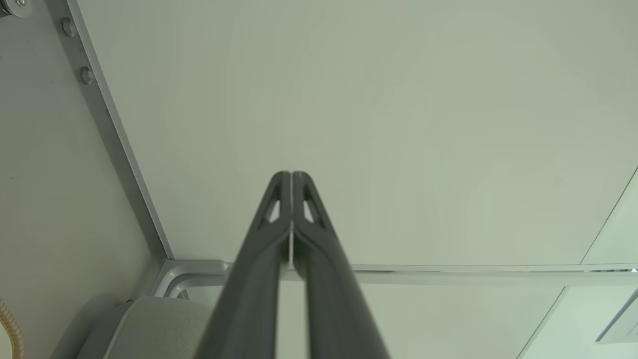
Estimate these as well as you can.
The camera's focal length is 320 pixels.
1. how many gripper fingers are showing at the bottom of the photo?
two
2. How far from the camera would you say the spot at pixel (394, 173) is? (in inches) Just the number.
29.4
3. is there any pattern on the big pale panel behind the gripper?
no, it looks plain and smooth with no printed pattern.
4. Can you tell how far the pale partition at pixel (387, 103) is from the camera? (in inches) Just the number.
25.3
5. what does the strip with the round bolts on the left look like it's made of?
grey metal
